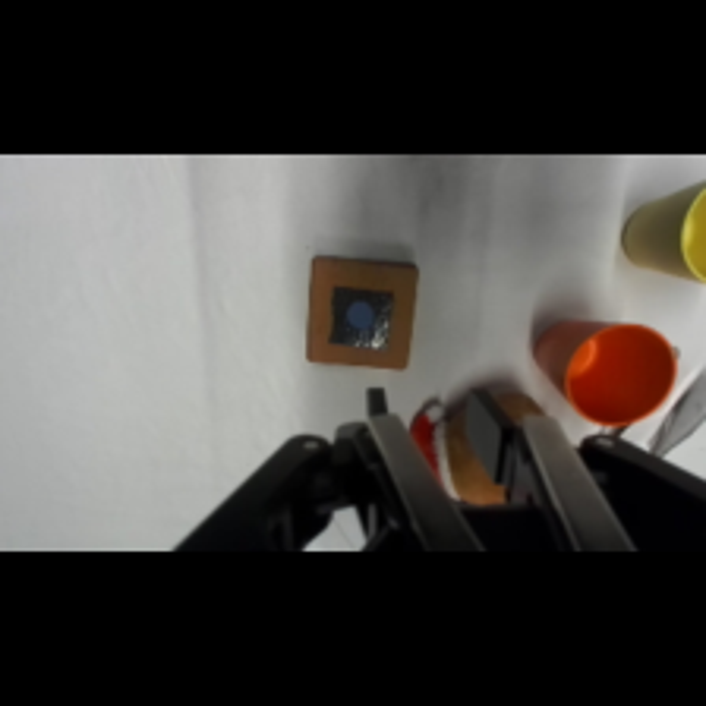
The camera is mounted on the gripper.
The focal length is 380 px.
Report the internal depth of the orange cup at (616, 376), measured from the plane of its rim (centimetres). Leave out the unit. 7.6
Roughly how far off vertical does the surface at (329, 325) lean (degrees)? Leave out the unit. 87
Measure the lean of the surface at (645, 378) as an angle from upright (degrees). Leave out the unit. 8
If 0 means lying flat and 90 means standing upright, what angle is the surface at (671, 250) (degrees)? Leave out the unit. 81
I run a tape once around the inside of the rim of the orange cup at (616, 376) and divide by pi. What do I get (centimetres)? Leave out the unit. 7.4
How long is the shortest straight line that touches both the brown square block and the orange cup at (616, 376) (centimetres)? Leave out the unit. 11.1
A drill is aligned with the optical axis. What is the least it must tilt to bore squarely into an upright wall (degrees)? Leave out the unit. 77
